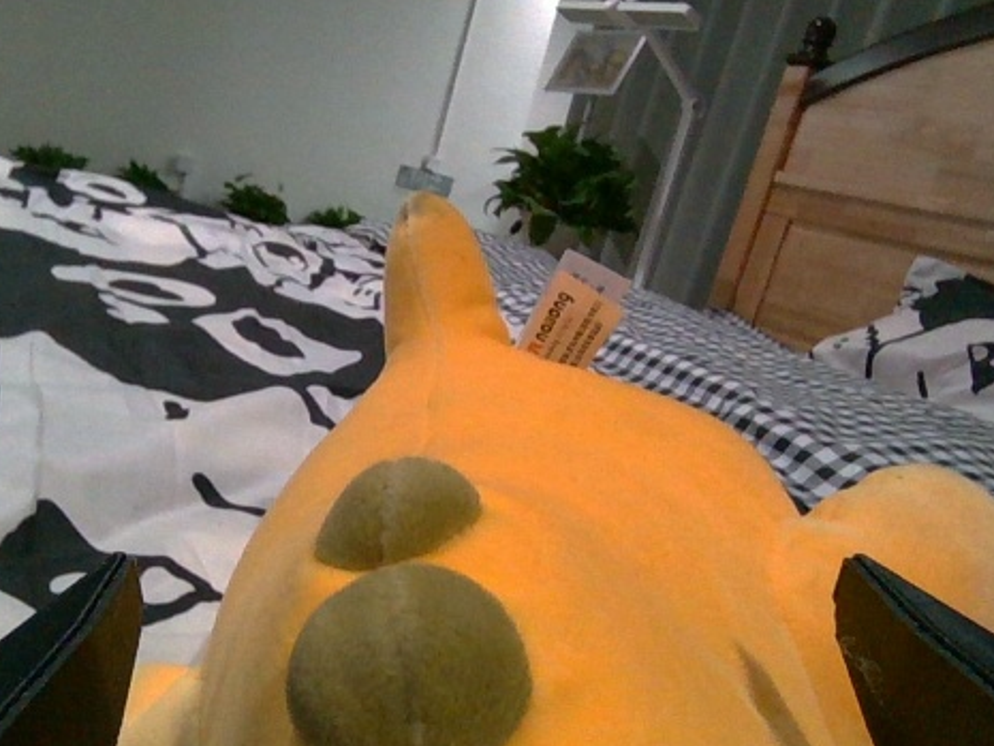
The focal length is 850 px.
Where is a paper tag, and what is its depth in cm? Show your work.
Pixel: (571, 311)
Endpoints: (542, 295), (609, 333)
Apparent span = √((609 - 542)² + (333 - 295)²) = 77 px
Actual span ≈ 2.1 cm
Depth = focal length · actual span / apparent span = 850 · 2.1 / 77 = 23.2 cm
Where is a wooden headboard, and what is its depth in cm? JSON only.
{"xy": [926, 152], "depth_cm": 147.2}
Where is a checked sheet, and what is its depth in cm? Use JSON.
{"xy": [734, 387], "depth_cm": 67.7}
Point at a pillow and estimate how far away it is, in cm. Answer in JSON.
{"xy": [988, 355], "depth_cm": 109.9}
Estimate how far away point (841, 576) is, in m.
0.103
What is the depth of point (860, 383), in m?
0.821
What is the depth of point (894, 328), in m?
1.250
